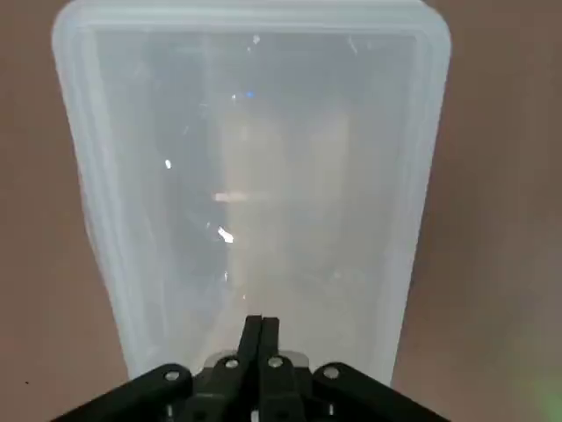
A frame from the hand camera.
[request] I want the depth gap: how far behind the spot at (89,229) is the spot at (458,351)?
[reply] 7.3 cm
[request] How much distance separates the camera from the lid at pixel (251,193)?
[reply] 25.6 cm
[request] Estimate depth: the spot at (375,100).
[reply] 23.7 cm
[request] How far is the spot at (241,271) from me, looking through this camera?
[reply] 27.8 cm
[request] Which lies at a shorter distance from the camera: the spot at (472,325) or the spot at (233,236)?
[reply] The spot at (233,236)
[request] Range to the spot at (28,273)?
[reply] 29.9 cm
